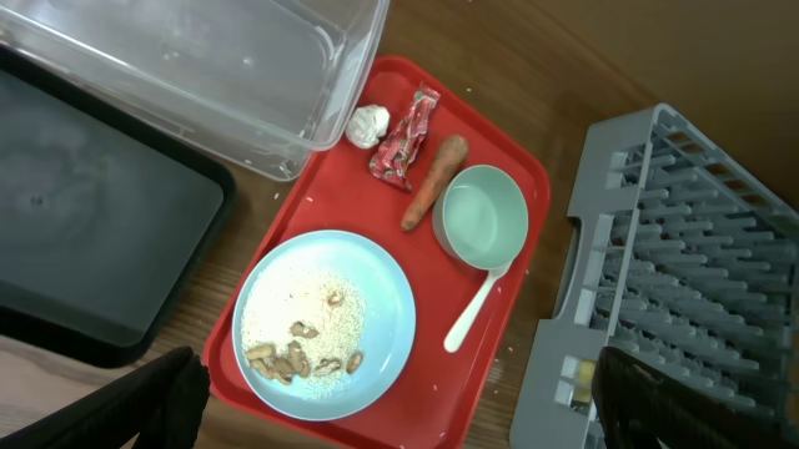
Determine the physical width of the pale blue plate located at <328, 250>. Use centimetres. About 18.1 centimetres across.
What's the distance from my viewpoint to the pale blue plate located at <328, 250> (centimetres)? Around 41.5 centimetres.
